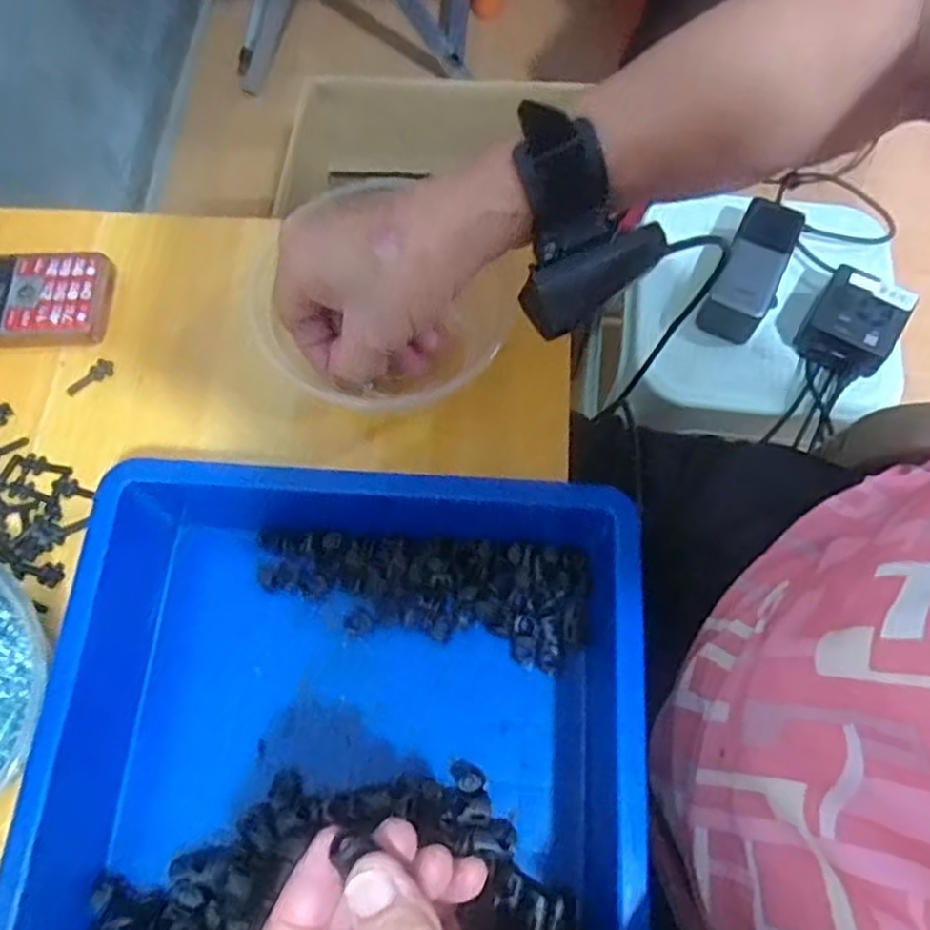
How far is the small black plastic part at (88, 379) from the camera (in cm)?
42.4
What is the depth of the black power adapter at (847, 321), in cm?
65.7
